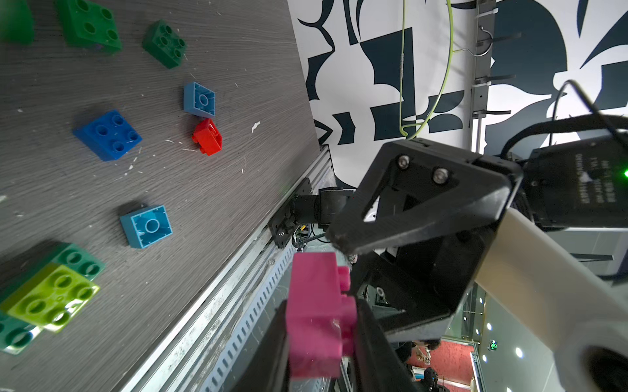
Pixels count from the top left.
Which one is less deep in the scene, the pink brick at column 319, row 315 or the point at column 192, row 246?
the pink brick at column 319, row 315

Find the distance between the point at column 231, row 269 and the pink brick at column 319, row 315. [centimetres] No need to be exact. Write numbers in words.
thirty-two centimetres

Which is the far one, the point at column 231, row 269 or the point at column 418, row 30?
the point at column 418, row 30

